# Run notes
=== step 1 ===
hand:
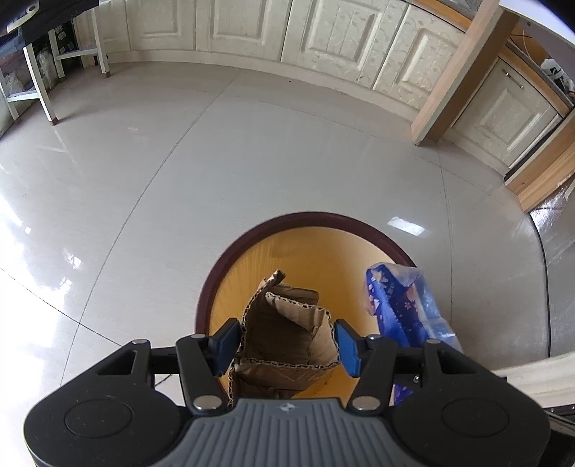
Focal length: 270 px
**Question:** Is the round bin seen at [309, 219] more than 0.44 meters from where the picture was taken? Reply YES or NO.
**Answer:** NO

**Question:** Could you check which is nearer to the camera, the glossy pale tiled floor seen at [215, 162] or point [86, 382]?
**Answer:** Point [86, 382]

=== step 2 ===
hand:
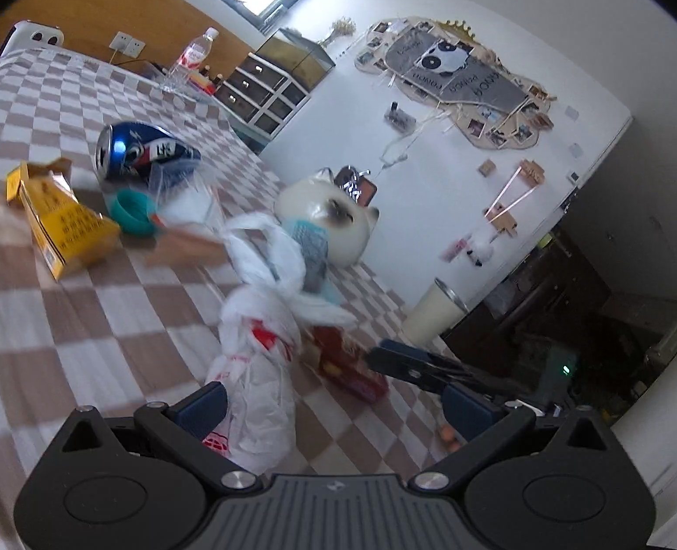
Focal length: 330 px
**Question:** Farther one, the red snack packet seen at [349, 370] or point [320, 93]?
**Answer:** Point [320, 93]

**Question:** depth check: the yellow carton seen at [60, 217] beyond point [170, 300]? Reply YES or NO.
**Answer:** NO

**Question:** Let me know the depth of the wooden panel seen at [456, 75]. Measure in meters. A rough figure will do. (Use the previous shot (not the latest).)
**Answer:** 0.52 meters

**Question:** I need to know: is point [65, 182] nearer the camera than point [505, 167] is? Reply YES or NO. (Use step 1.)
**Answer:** YES

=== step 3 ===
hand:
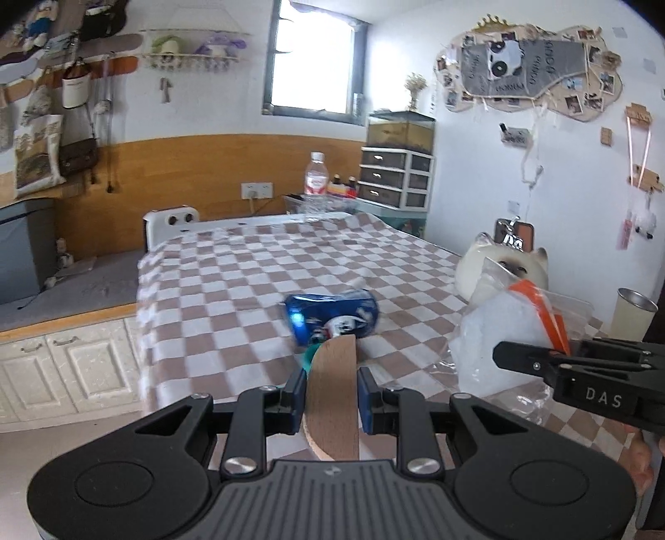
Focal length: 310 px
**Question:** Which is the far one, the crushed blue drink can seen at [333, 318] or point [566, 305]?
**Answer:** The crushed blue drink can seen at [333, 318]

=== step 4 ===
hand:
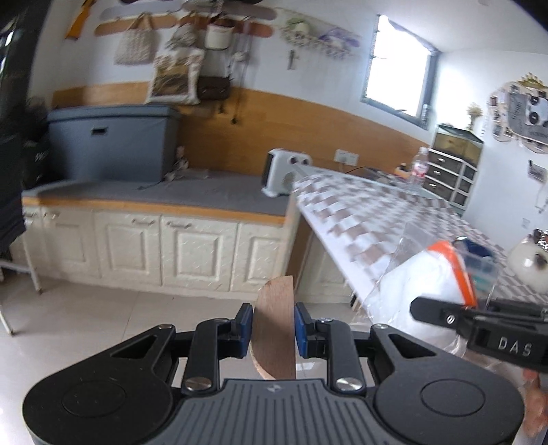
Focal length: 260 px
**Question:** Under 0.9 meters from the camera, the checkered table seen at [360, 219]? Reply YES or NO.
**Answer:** YES

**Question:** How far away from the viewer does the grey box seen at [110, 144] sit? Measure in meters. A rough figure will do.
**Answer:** 0.99 meters

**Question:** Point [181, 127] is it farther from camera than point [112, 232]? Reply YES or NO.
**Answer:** YES

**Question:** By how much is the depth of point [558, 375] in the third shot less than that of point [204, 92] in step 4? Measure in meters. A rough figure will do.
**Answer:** 1.08 meters

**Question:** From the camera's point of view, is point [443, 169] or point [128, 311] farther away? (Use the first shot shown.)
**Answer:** Point [443, 169]

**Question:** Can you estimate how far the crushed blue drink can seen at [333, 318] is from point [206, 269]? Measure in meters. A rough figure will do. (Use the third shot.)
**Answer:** 0.33 meters

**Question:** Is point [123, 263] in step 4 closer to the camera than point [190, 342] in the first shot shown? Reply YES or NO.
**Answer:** NO

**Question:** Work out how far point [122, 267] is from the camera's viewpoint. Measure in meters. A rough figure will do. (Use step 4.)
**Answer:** 1.12 meters

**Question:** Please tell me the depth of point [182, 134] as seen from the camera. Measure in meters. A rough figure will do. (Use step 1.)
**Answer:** 0.65 meters

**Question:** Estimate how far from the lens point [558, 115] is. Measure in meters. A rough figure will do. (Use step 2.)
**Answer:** 0.97 meters

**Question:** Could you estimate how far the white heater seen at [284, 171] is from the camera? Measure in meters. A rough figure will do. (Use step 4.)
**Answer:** 1.20 meters

